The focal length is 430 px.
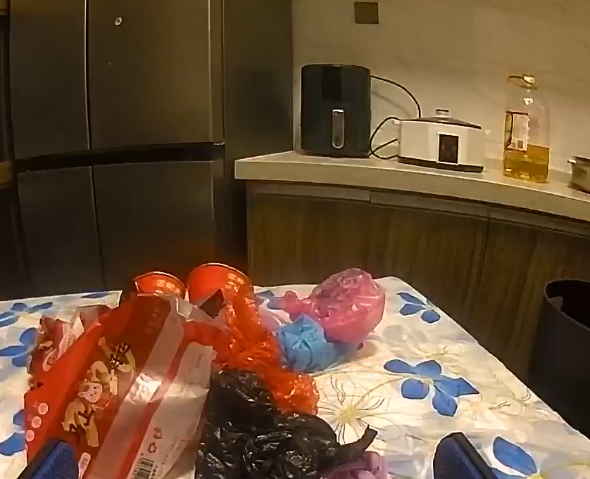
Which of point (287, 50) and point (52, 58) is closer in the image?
point (52, 58)

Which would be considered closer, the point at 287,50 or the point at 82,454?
the point at 82,454

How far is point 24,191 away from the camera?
3.800 ft

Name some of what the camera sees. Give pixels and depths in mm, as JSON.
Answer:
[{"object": "blue glove", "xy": [305, 345], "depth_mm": 397}, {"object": "orange-red bag", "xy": [256, 341], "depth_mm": 350}, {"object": "tall fridge", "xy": [115, 74], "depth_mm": 979}, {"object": "crumpled black bag", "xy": [263, 439], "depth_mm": 239}, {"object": "pink bag", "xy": [348, 299], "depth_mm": 445}]

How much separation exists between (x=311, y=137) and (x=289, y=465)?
1201 millimetres

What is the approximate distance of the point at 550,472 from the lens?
0.906 feet

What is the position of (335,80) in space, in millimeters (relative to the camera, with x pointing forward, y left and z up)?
(1295, -132, 500)

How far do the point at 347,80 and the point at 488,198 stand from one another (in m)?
0.60

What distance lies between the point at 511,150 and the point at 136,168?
3.563 feet

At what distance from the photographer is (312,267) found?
3.686 ft

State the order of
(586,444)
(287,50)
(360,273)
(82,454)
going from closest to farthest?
(82,454)
(586,444)
(360,273)
(287,50)

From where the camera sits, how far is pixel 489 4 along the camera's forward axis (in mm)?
1302

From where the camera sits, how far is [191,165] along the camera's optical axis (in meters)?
1.00

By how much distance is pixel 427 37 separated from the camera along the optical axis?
139.9cm

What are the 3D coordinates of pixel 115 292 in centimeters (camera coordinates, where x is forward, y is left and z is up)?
(61.0, 26.7, -7.4)

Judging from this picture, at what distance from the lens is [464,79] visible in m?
1.40

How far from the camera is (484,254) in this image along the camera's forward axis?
99.8 cm

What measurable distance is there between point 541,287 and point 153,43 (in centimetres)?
111.0
